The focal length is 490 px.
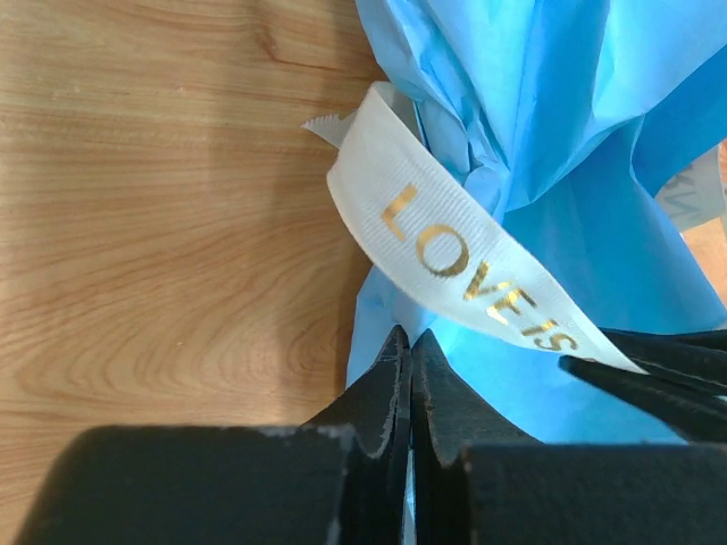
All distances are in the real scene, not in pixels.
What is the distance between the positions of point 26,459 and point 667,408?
0.527ft

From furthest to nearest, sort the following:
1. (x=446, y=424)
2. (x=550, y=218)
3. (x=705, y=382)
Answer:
(x=550, y=218) → (x=705, y=382) → (x=446, y=424)

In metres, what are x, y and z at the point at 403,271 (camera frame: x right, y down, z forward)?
(0.009, 0.000, 0.108)

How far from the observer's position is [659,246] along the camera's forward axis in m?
0.14

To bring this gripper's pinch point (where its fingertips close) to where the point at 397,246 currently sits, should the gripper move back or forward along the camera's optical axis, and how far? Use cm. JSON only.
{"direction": "back", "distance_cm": 4.0}

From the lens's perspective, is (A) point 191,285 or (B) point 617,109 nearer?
(B) point 617,109

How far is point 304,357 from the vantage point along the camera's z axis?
17.0cm

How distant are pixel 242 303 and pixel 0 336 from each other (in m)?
0.06

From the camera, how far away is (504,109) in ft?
0.37

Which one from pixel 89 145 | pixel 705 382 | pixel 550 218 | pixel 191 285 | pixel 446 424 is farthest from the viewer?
pixel 550 218

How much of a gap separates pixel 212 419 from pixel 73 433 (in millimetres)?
37

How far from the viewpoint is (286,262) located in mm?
156

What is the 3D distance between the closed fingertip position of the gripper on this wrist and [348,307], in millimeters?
32

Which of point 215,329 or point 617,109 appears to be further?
point 215,329

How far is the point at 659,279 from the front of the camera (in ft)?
0.47

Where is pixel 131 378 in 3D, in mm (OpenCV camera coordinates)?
(-64, 30, 143)

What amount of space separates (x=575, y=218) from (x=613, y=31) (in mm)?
73

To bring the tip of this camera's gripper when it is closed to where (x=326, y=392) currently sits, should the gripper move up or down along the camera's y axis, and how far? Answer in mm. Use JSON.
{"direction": "down", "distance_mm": 24}

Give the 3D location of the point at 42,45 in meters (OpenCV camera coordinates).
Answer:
(-0.068, -0.049, 0.113)

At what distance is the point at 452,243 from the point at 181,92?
79mm

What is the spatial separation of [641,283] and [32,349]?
6.69 inches

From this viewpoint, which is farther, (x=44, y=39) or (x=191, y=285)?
(x=191, y=285)

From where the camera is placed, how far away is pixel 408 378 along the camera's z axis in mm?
101

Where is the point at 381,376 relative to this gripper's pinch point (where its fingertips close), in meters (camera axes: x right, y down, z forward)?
(-0.011, 0.003, -0.046)

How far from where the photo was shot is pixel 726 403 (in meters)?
0.10

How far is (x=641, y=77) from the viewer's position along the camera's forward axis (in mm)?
107

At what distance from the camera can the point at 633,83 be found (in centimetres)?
10.8
